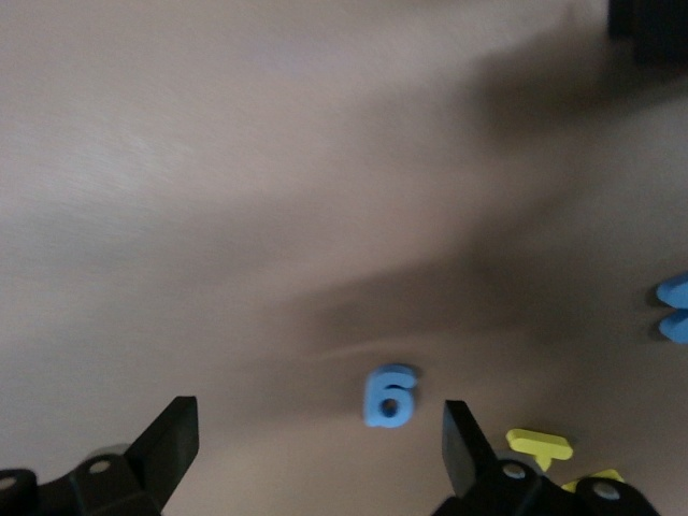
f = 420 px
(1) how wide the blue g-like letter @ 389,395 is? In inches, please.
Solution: 1.0 in
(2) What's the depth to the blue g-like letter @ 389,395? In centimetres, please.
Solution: 21.0 cm
